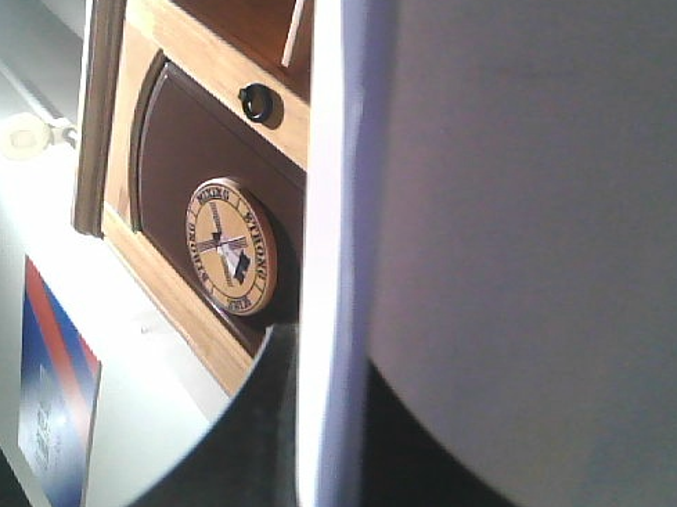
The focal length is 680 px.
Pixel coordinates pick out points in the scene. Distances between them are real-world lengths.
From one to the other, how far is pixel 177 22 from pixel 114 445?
96.9 centimetres

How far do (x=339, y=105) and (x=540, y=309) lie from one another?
0.18 metres

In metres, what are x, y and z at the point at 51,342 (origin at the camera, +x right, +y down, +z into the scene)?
(-0.689, 0.215, 1.654)

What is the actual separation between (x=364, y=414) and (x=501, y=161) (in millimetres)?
132

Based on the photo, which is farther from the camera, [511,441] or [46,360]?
[46,360]

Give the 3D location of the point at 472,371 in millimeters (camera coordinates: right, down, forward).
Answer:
(44, 39, 232)

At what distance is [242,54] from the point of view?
0.81 meters

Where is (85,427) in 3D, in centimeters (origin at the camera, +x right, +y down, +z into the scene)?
(-58.8, 40.3, 161.6)

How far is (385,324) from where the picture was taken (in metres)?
0.23

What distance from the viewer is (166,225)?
3.504 feet

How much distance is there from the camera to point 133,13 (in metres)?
0.98

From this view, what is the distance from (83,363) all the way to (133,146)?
2.107 feet

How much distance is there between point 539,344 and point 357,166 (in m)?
0.19

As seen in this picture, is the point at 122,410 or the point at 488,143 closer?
the point at 488,143

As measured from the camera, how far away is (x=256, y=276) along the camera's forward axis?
0.87 metres

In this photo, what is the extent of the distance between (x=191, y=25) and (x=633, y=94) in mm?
757

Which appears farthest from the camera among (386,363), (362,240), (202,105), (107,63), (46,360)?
(46,360)

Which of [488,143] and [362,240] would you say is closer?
[362,240]

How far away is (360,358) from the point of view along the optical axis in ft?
0.34

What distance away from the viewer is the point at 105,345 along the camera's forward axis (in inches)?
54.75

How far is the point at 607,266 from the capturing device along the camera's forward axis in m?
0.24

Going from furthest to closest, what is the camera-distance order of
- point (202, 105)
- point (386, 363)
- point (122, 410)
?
1. point (122, 410)
2. point (202, 105)
3. point (386, 363)

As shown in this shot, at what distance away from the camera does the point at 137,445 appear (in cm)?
138.5
